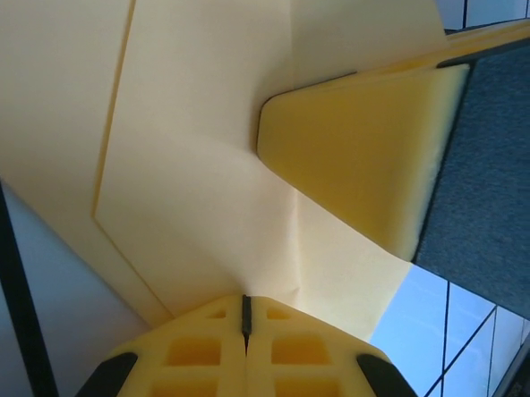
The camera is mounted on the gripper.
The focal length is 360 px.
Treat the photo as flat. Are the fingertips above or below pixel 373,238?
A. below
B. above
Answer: A
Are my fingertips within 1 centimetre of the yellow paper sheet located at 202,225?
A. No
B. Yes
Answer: A
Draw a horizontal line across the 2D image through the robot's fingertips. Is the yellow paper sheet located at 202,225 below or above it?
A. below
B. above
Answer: B
